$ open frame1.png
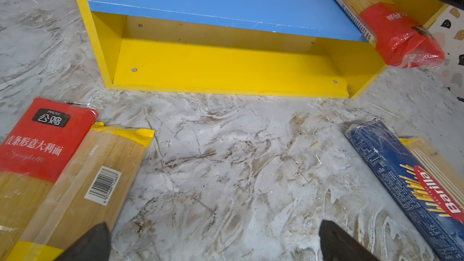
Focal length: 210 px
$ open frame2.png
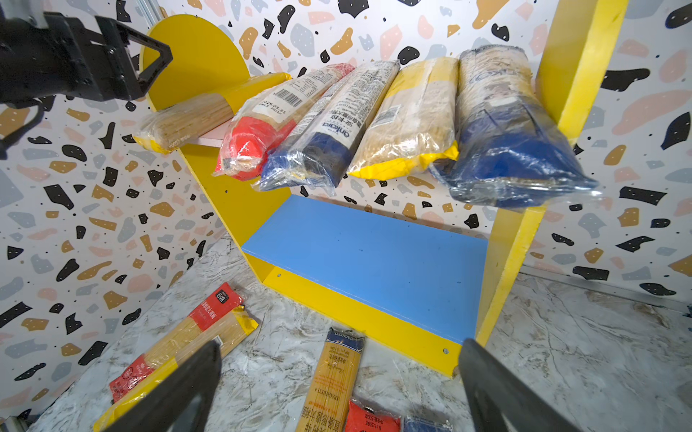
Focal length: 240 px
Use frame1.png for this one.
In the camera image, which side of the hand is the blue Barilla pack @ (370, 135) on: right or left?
right

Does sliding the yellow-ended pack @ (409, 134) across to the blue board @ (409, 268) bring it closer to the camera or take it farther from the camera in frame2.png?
farther

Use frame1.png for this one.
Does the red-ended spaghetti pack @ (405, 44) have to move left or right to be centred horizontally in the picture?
left

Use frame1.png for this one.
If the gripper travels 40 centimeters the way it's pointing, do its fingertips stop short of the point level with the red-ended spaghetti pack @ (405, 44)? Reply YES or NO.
NO

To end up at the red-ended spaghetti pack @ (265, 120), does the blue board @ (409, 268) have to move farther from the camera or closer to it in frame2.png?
closer

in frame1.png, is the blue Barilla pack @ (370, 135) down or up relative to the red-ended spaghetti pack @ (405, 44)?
down

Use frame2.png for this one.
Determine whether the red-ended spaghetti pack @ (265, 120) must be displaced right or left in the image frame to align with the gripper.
right

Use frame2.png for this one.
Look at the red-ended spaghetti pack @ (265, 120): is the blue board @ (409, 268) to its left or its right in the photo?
right

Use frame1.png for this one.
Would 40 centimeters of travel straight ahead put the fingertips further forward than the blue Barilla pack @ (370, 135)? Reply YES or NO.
YES

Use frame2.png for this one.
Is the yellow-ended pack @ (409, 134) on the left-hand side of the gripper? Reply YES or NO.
NO

